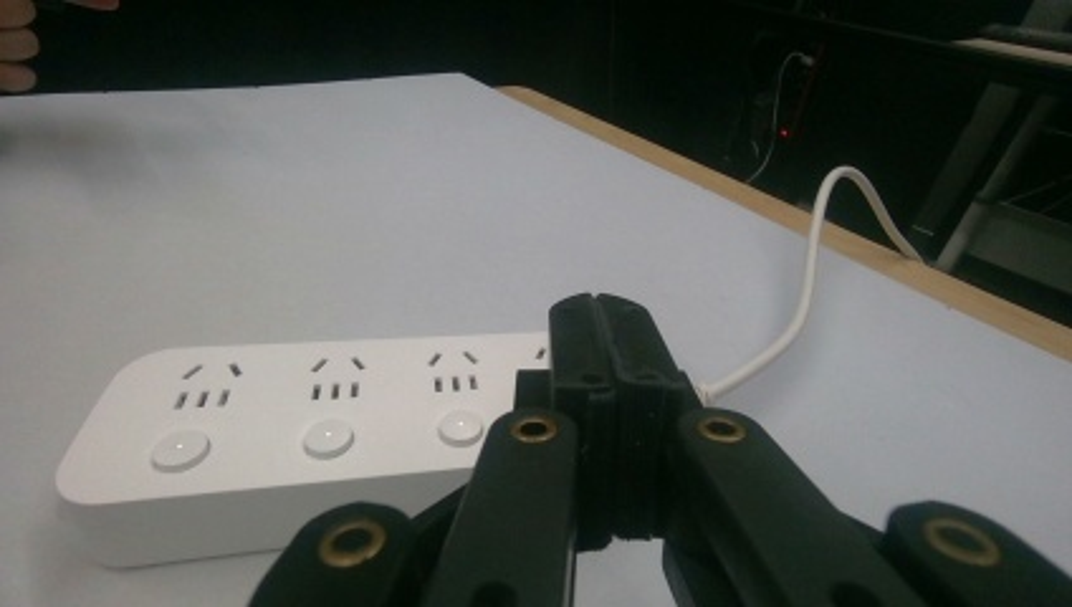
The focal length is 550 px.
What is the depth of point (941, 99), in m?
1.583
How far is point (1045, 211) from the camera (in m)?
1.474
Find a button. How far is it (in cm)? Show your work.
Pixel: (180, 451)
Opposite edges: (152, 451), (208, 451)
Apparent size = 208 - 152 = 56 px
Real size ~ 1.6 cm
Distance from the camera = focal length * real size / apparent size = 550 * 1.6 / 56 = 15.7 cm
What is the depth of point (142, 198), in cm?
35.4
